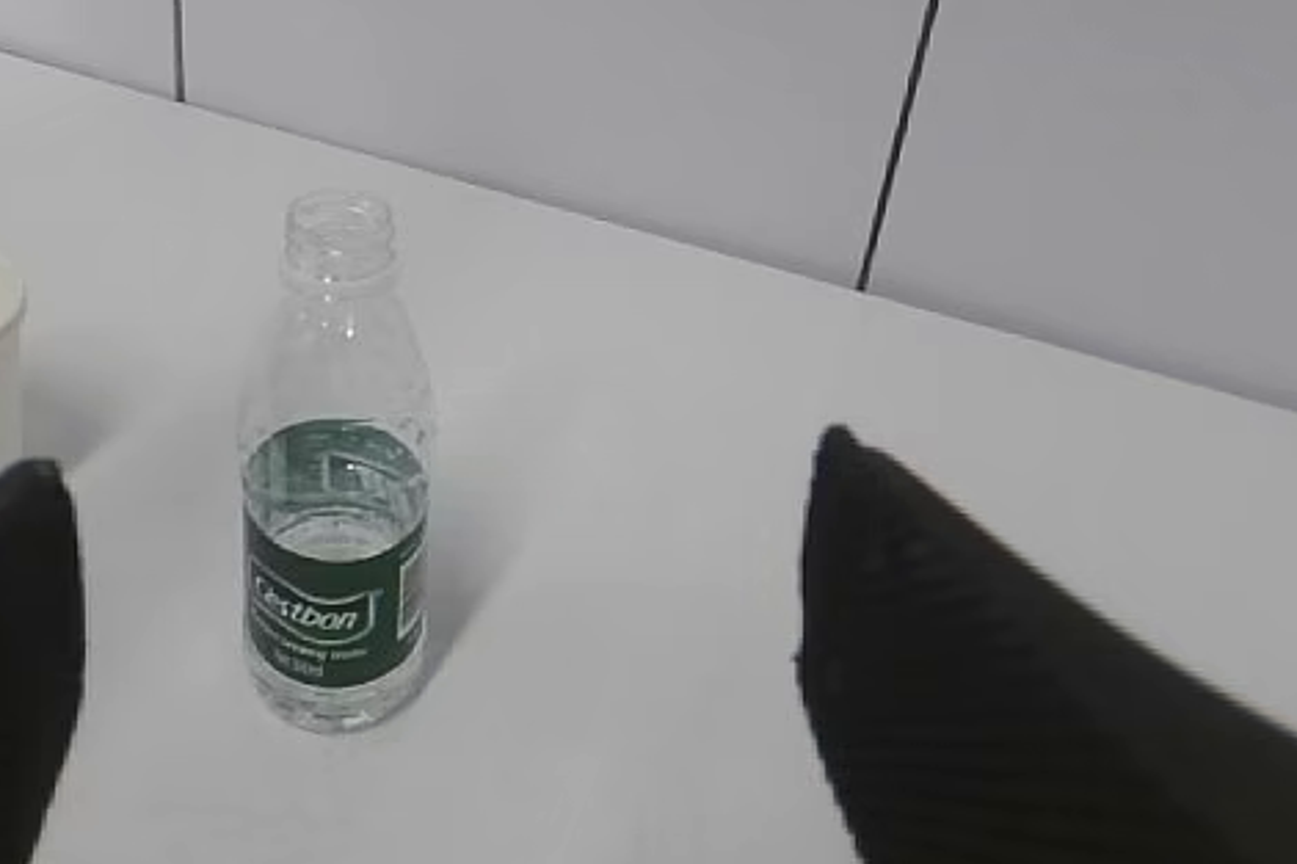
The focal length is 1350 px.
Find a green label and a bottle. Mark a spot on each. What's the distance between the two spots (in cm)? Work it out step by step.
Green label: at (332, 625), depth ≈ 40.6 cm
Bottle: at (338, 398), depth ≈ 38.0 cm
Gap across the image ≈ 7.1 cm
Depth gap = 40.6 − 38.0 = 2.6 cm
Total distance = √(gap across the image² + depth gap²) = √(7.1² + 2.6²) = 7.6 cm
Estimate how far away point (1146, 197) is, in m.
0.605
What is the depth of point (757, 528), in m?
0.528
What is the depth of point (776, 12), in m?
0.643
